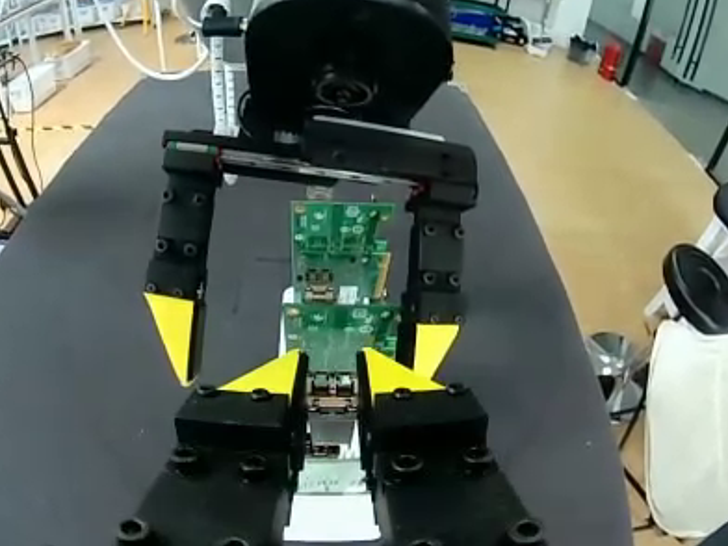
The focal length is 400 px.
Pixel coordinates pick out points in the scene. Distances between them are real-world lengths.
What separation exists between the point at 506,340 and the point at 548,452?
0.116 metres

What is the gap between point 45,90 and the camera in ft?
6.680

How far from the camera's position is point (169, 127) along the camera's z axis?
52.9cm

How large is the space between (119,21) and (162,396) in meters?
4.552

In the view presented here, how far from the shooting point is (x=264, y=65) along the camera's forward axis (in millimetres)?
112

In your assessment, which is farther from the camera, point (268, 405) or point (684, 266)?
point (684, 266)

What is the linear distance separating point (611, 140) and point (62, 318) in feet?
9.949

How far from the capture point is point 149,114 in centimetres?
55.2

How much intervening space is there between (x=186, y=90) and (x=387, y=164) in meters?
0.640

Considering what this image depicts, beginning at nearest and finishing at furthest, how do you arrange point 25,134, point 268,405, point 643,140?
1. point 268,405
2. point 25,134
3. point 643,140

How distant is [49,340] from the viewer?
289 mm

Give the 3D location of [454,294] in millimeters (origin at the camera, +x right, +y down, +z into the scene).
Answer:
(37, 9, 158)

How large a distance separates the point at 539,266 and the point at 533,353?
118mm

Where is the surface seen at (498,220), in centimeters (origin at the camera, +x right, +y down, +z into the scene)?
(16.6, -6.2, 46.2)

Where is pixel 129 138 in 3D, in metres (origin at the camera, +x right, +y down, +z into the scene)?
(-0.366, -0.198, 0.504)

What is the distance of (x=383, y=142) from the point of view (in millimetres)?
144

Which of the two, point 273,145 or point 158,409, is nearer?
point 273,145

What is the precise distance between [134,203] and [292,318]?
1.141ft

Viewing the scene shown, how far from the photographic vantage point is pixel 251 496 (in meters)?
0.064

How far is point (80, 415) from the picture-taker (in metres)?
0.253

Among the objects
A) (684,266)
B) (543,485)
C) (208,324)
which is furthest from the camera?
(684,266)

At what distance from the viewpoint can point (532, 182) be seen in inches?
72.03

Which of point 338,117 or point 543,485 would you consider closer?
point 338,117
